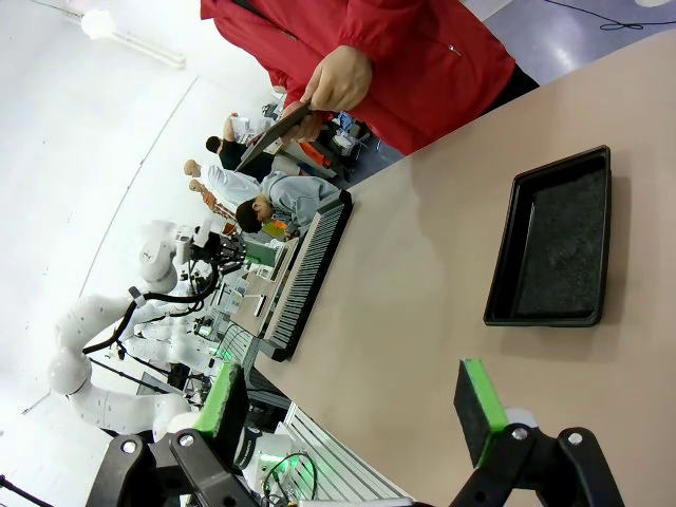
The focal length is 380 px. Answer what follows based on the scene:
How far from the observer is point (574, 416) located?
261mm

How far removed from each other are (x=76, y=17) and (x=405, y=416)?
22.853 ft

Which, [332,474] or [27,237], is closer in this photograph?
[332,474]

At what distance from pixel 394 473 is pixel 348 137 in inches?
162.84

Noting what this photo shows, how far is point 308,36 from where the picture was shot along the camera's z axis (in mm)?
647

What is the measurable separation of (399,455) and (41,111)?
6.323 meters

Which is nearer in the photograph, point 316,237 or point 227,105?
point 316,237

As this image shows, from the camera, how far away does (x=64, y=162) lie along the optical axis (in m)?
4.295

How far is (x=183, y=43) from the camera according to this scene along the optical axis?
4.480 m

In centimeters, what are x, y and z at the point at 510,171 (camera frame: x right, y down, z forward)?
(23.8, -12.7, 48.3)

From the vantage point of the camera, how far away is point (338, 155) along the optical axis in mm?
4303

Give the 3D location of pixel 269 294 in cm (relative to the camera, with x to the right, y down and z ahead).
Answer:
(-38.1, 17.0, 204.3)

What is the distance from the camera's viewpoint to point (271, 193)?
2576 millimetres

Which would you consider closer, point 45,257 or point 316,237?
point 316,237

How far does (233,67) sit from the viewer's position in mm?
4798

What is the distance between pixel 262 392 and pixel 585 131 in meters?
2.050

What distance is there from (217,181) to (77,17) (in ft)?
13.833

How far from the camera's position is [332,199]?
1.048 metres

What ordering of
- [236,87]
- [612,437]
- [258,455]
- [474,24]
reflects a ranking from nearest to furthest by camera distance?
[612,437]
[474,24]
[258,455]
[236,87]

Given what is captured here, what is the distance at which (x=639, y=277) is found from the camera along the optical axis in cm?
25.6

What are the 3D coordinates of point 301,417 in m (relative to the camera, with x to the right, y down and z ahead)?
(-0.114, 0.461, 1.064)

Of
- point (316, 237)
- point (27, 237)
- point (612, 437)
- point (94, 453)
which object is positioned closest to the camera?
point (612, 437)

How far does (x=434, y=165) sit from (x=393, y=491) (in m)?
0.620
